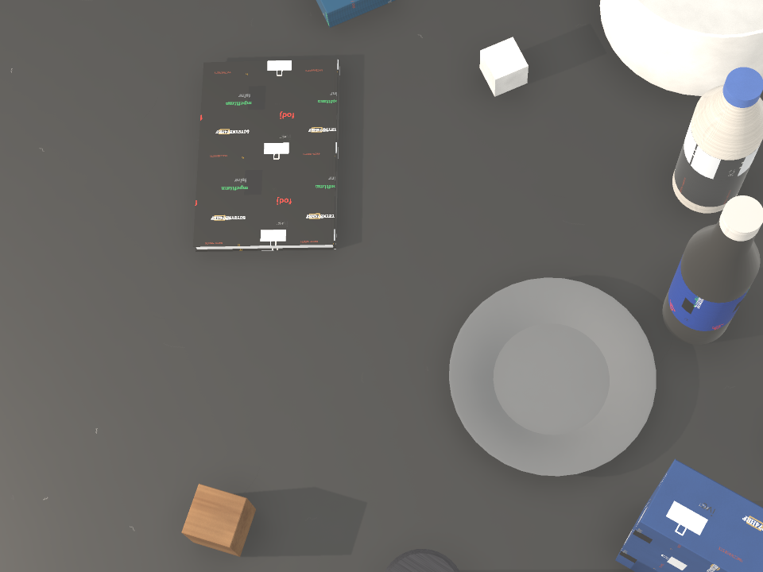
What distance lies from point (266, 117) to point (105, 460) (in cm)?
35.6

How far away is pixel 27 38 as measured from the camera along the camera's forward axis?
4.499 ft

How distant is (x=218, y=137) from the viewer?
1.305m

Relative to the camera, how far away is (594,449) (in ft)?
3.877

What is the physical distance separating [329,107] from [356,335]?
0.745 feet

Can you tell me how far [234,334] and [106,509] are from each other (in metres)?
0.192

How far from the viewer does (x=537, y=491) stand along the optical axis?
1186 mm

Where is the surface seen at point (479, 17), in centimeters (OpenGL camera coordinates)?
(9.7, 26.4, -134.7)

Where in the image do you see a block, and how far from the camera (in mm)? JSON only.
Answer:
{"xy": [504, 67], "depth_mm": 1288}

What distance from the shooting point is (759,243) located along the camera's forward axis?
124.9 cm

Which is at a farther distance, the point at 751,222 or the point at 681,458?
the point at 681,458

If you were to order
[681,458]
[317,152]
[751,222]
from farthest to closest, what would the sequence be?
[317,152] > [681,458] > [751,222]

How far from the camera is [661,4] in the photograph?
133.4 cm

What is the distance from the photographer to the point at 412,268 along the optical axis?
1.263 m

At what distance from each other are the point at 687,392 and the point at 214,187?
0.473 metres

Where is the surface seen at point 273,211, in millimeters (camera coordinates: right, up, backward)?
(-101, 69, -1276)

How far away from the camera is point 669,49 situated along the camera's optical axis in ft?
4.062
